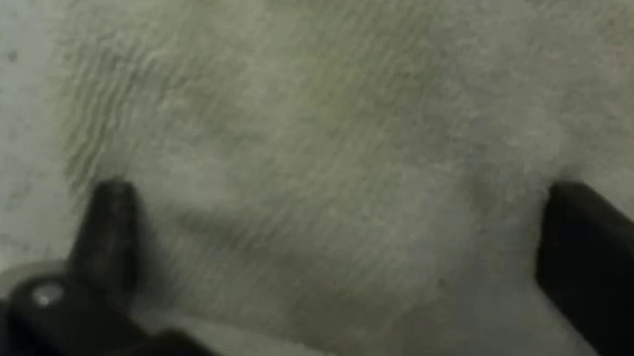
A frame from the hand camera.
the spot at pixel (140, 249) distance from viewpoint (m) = 0.158
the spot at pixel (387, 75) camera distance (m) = 0.154
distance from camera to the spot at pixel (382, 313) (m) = 0.169
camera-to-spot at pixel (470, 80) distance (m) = 0.158
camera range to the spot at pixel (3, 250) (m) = 0.157
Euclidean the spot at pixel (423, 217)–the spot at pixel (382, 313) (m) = 0.021
